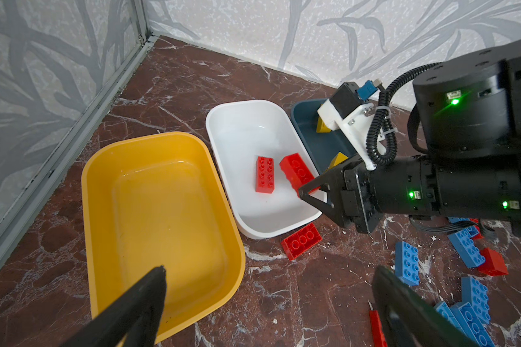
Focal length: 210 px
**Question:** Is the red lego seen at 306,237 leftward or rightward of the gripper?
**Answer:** Right.

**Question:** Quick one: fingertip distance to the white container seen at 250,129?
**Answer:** ~38.7 cm.

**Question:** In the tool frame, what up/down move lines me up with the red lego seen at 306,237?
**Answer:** Down 18.1 cm.

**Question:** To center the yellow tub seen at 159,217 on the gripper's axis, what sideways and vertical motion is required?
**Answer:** Left 16.7 cm and down 13.2 cm.

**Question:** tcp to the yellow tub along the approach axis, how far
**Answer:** ~19.4 cm.

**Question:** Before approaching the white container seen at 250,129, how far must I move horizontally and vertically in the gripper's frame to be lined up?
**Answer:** Left 3.5 cm and down 6.2 cm.

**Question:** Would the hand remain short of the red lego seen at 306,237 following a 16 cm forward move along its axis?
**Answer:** Yes.

